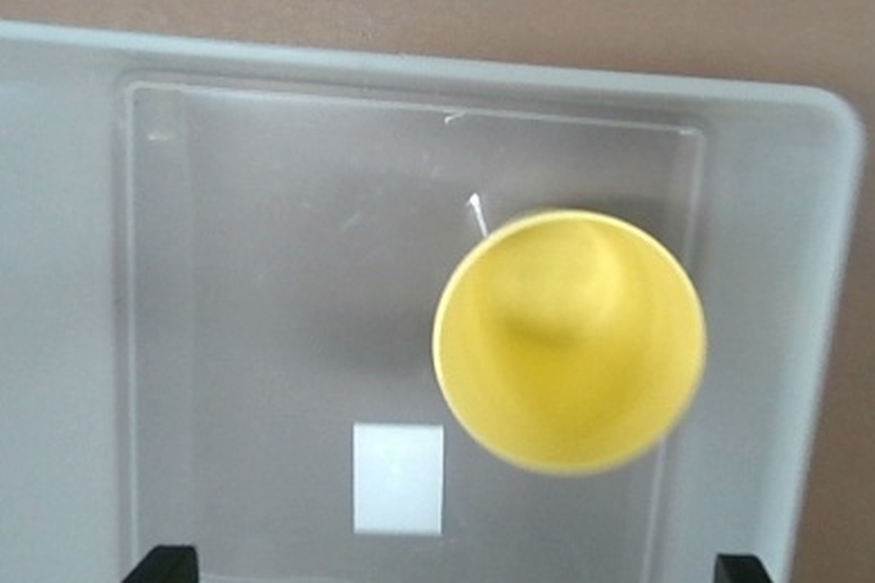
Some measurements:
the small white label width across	0.035 m.
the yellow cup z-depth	0.325 m.
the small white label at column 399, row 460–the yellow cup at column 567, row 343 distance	0.083 m.
